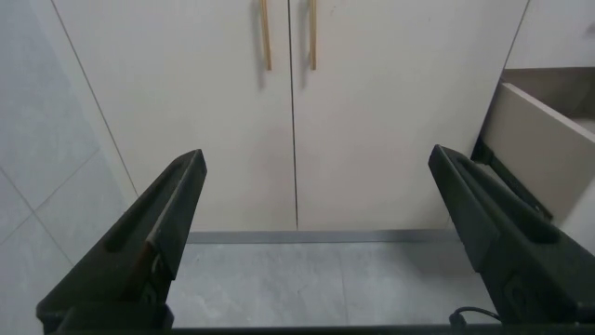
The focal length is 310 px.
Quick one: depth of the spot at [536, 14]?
51.5 cm.
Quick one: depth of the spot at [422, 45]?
54.5 cm.
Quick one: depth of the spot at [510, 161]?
58.8 cm.
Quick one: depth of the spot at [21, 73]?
48.1 cm.
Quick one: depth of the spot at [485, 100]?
61.2 cm.
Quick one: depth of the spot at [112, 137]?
65.6 cm.
